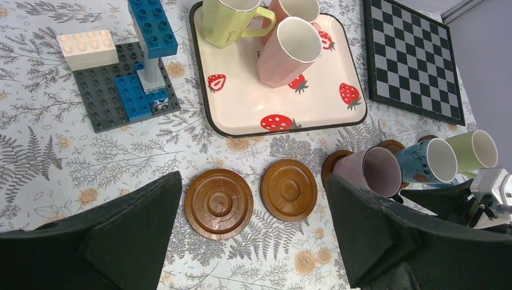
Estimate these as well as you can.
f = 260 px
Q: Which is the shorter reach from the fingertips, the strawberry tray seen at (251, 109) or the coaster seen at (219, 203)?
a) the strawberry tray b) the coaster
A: b
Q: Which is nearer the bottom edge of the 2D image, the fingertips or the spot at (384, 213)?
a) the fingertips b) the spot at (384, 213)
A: b
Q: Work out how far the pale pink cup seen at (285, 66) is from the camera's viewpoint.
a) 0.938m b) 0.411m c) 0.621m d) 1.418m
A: b
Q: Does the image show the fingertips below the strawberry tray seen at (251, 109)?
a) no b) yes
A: b
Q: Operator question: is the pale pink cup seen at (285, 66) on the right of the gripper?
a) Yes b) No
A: a
